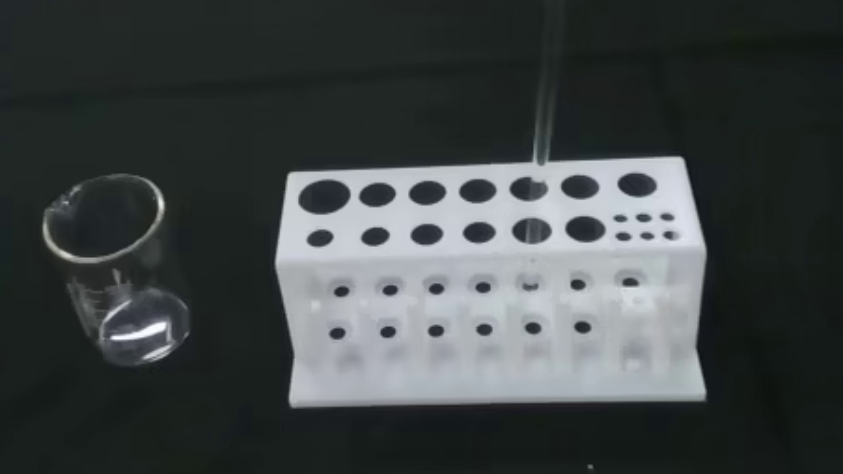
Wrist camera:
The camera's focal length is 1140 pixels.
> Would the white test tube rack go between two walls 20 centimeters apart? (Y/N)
Y.
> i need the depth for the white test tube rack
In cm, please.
62 centimeters.
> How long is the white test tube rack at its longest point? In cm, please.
23 centimeters.
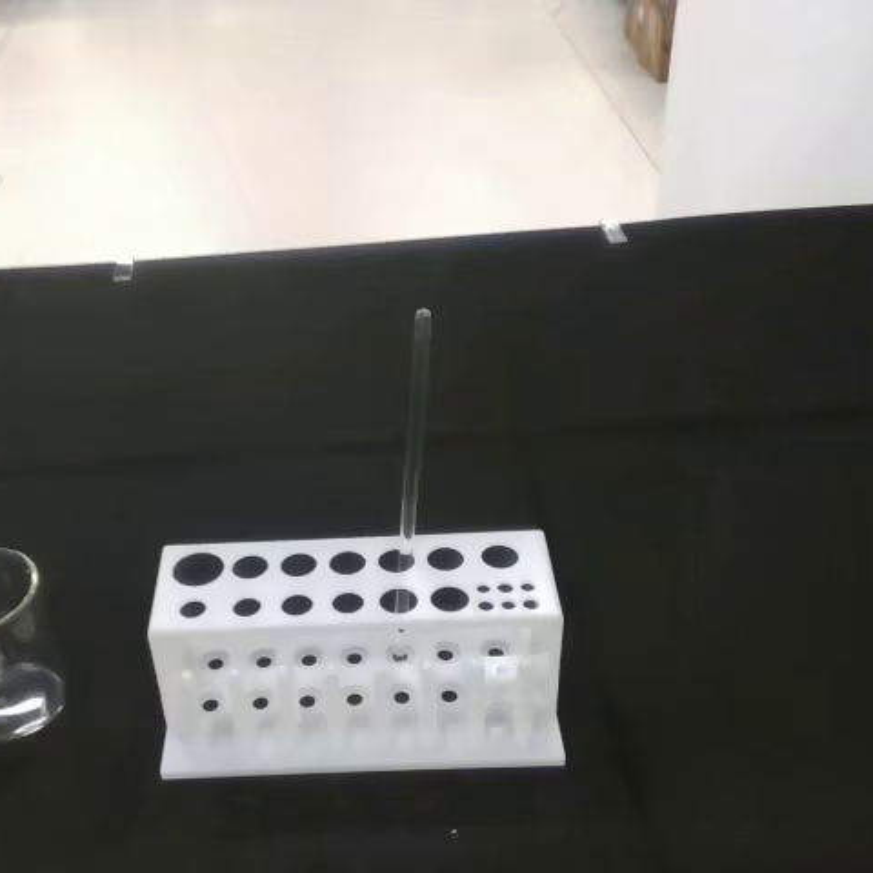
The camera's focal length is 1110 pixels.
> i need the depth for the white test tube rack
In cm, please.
62 centimeters.
